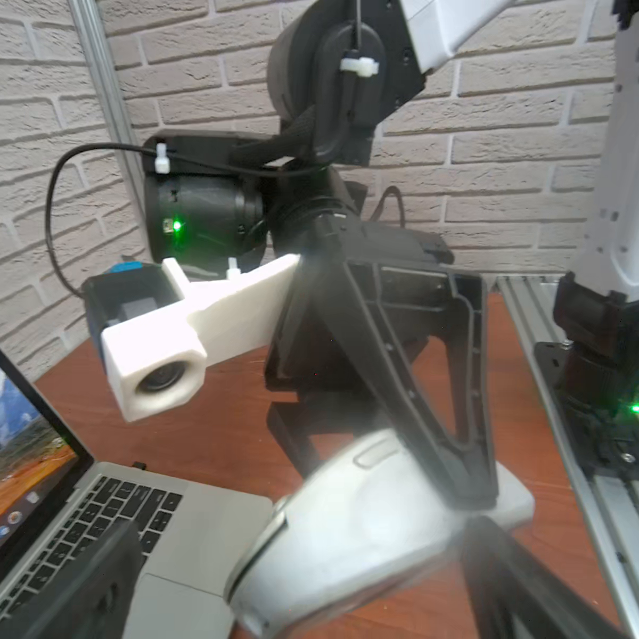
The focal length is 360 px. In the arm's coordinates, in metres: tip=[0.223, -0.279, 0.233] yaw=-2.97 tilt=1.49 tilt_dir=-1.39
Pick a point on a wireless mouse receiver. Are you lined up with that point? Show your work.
Wireless mouse receiver: pixel (139, 466)
Where the gripper would land if lowered vertically: below the picture
Gap right in the picture ≈ -0.207 m
Gap up in the picture ≈ 0.208 m
Picture right, in the arm's axes = (cos(yaw), sin(yaw)) = (cos(-2.97), sin(-2.97)) = (-0.985, -0.171)
Picture up, in the arm's axes = (-sin(yaw), cos(yaw)) = (0.171, -0.985)
Move = gap right * picture right + gap up * picture up = -0.207 * (-0.985, -0.171) + 0.208 * (0.171, -0.985) = (0.239, -0.169) m
New position = tip + move = (0.223, -0.279) + (0.239, -0.169) = (0.462, -0.448) m
Length of the move = sqrt(0.239^2 + (-0.169)^2) = 0.293 m
Lined up (within 0.02 m)? 0.293 >= 0.02, so no
